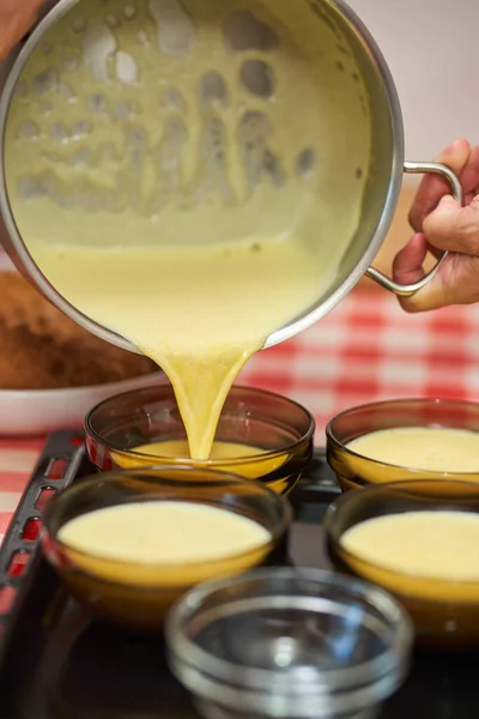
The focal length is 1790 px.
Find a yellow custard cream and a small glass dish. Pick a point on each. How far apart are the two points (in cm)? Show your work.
Yellow custard cream: pixel (164, 533), depth ≈ 86.7 cm
Small glass dish: pixel (149, 578), depth ≈ 80.2 cm
Gap across the image ≈ 1.4 cm
Depth gap = 86.7 - 80.2 = 6.5 cm
Straight-line distance = √(gap across the image² + depth gap²) = √(1.4² + 6.5²) = 6.6 cm
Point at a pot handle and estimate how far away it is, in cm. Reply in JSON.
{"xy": [435, 269], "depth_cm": 103.9}
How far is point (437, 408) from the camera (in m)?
1.051
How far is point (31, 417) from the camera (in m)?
1.083
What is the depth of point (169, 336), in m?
0.995
